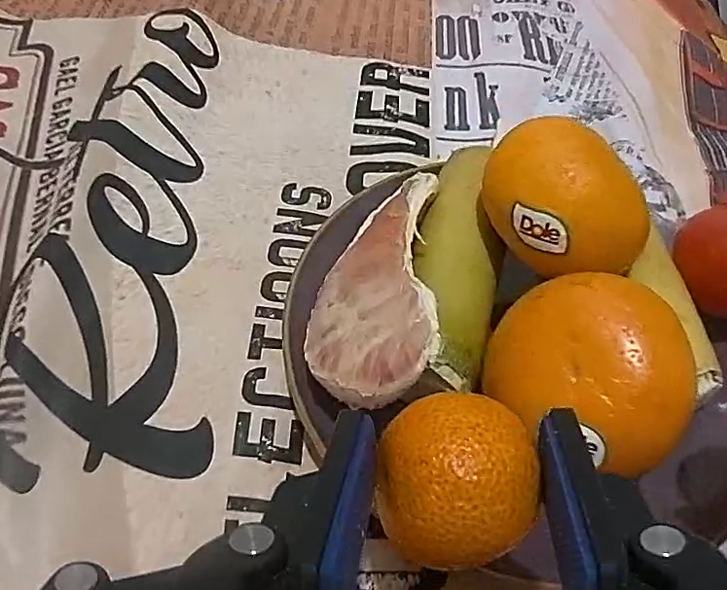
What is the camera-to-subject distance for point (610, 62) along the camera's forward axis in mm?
357

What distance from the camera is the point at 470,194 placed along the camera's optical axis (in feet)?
0.717

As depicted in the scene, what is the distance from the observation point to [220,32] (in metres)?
0.333

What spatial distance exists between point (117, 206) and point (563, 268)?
18.7cm

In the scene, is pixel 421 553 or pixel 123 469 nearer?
pixel 421 553

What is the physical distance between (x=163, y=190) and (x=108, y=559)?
0.530 feet

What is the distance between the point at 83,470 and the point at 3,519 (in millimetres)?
36

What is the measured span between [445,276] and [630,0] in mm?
359

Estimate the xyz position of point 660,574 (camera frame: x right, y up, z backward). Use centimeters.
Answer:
(3.6, -3.7, -6.4)

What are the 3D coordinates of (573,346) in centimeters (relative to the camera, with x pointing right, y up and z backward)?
(5.7, -1.4, -15.6)

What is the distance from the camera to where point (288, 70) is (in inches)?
13.02

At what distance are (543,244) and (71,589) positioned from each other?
0.520 ft

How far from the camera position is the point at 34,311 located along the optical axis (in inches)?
8.18

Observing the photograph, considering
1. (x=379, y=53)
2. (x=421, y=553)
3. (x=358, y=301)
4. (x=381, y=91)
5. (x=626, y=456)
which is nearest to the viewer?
(x=421, y=553)

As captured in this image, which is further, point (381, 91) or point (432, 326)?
point (381, 91)

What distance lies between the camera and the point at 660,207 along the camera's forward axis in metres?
0.281

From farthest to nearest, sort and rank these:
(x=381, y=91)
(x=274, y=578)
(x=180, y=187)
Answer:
(x=381, y=91)
(x=180, y=187)
(x=274, y=578)

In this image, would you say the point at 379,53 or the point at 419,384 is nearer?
the point at 419,384

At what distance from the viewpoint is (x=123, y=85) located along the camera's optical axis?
0.942 ft

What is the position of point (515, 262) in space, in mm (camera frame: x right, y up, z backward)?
(54, 11, -207)

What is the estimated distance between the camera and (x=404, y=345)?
0.517 ft

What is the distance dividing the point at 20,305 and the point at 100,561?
0.104m

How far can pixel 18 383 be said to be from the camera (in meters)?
0.192
